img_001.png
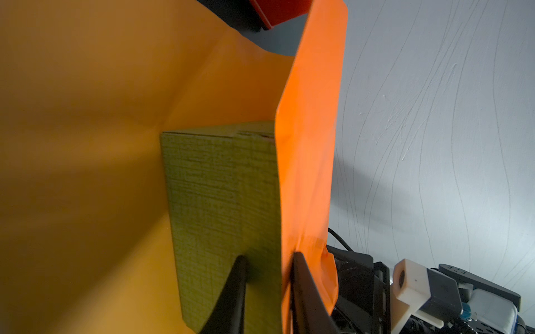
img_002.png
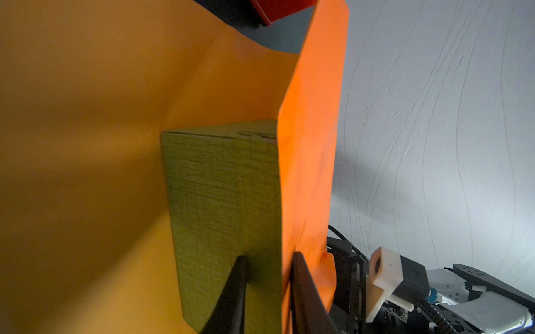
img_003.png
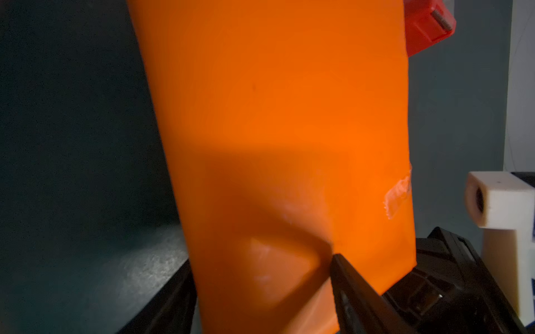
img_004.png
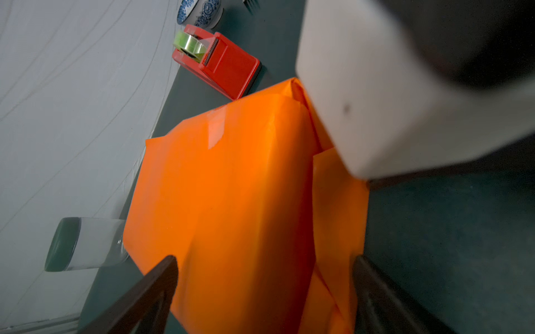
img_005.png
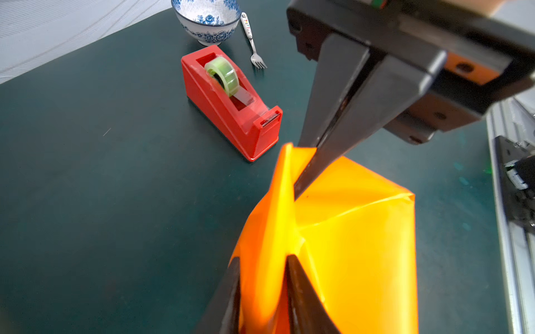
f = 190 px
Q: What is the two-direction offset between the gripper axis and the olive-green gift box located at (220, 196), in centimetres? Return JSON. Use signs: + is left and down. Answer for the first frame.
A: {"left_cm": 1.9, "down_cm": -3.7}
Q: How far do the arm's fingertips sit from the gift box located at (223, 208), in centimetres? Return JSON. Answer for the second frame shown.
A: {"estimate_cm": 3.7}
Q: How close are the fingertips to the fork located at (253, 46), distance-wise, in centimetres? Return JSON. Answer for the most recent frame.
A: {"estimate_cm": 40.0}
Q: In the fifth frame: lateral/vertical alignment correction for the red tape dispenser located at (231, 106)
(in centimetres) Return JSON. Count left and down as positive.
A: {"left_cm": 4.0, "down_cm": -3.7}
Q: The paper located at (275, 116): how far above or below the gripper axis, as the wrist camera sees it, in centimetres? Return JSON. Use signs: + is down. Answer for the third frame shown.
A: {"down_cm": -7.1}
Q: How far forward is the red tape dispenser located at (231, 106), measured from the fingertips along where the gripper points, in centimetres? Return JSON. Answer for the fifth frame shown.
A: {"estimate_cm": 18.4}
